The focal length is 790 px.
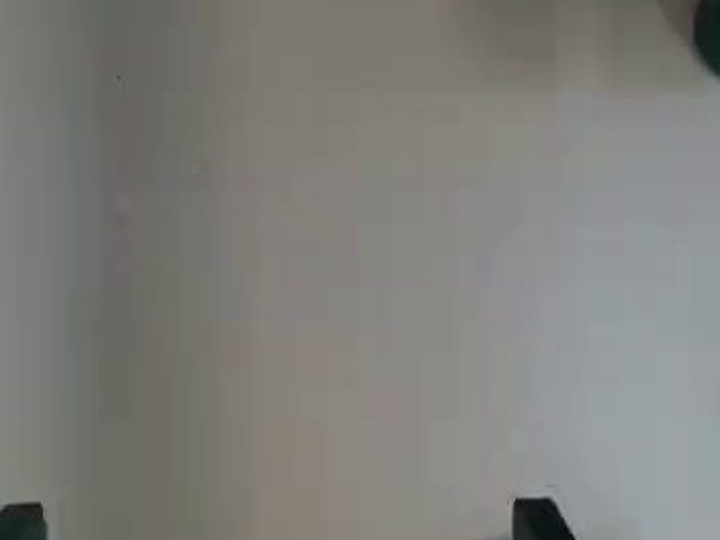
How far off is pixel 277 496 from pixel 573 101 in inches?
16.19

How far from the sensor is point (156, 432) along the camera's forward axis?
665mm

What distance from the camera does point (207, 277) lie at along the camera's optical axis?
2.119 feet

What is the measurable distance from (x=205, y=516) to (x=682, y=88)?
533 millimetres

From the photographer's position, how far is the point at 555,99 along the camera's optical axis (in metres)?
0.642

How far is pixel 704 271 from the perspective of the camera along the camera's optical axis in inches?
26.54

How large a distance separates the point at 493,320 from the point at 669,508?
23.1cm

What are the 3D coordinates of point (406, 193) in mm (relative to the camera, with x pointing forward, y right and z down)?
(646, 37, -63)

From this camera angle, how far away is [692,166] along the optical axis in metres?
0.659

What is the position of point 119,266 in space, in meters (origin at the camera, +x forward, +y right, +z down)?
(0.640, -0.196, -0.003)

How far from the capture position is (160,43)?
2.009 feet

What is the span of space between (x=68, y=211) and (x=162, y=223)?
76 mm

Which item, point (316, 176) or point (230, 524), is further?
point (230, 524)

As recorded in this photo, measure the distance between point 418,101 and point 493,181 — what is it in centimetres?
9.0

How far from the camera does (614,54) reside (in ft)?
2.096

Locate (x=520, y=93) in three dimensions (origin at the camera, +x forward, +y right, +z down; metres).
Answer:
(0.639, 0.129, -0.144)

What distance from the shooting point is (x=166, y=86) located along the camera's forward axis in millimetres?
618

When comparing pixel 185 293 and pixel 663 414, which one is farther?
pixel 663 414

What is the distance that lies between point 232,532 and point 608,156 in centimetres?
44.7

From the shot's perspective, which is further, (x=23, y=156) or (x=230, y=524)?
(x=230, y=524)

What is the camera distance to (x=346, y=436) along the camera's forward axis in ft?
2.219
